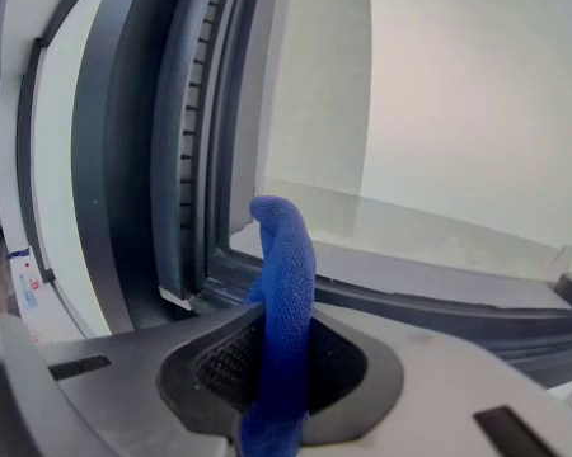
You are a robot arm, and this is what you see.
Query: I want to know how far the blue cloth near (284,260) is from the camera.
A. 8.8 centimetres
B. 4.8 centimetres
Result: A
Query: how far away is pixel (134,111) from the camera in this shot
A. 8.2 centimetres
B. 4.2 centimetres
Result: A
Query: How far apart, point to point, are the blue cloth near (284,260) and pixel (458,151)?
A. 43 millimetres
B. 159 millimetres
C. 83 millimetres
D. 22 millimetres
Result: B
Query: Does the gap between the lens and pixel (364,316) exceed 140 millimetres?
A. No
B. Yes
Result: A
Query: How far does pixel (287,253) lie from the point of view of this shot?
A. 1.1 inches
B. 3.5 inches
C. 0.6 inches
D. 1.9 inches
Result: B
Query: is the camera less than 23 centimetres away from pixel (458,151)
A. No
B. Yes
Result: B
